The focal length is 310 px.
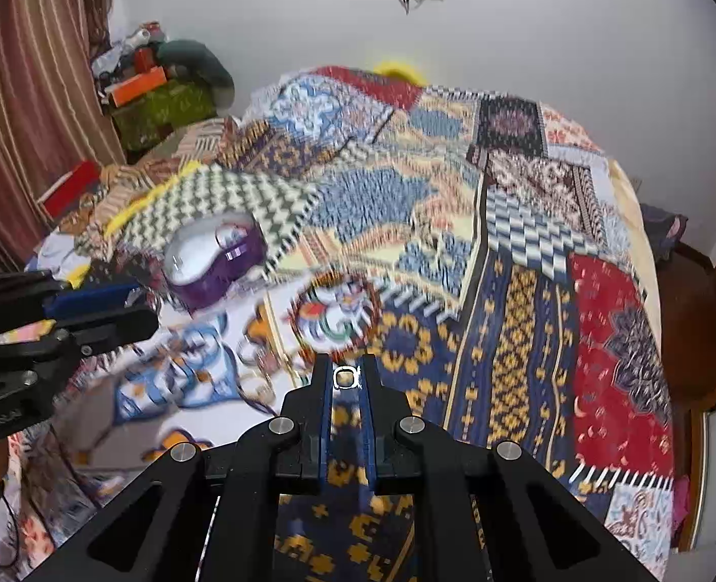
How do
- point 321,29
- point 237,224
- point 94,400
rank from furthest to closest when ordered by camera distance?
1. point 321,29
2. point 237,224
3. point 94,400

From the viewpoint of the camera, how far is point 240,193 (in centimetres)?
35.2

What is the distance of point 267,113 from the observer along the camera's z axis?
0.48m

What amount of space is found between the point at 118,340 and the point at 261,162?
0.41m

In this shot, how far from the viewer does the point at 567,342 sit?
18.7 centimetres

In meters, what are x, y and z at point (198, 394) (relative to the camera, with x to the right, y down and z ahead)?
(-0.090, 0.059, 0.155)

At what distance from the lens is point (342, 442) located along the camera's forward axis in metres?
0.14

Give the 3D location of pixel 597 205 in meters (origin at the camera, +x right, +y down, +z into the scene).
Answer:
(0.380, -0.132, 0.375)

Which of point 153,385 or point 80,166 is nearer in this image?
point 153,385

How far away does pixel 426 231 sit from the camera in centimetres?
23.7

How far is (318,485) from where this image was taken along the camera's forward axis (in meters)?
0.07

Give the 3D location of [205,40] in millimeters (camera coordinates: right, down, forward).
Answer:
(-783, -1333, 1122)

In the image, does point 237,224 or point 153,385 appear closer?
point 153,385

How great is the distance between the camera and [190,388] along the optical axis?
157 mm

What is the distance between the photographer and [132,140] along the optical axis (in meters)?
1.24

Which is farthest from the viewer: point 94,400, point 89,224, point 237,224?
point 89,224

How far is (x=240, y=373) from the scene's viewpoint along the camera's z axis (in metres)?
0.17

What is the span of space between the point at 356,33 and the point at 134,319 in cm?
142.1

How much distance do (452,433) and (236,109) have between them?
6.086 feet

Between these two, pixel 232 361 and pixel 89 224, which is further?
pixel 89 224

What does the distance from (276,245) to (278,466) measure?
24.6 centimetres

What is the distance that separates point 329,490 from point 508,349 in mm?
141

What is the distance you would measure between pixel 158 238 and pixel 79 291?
22.5 cm
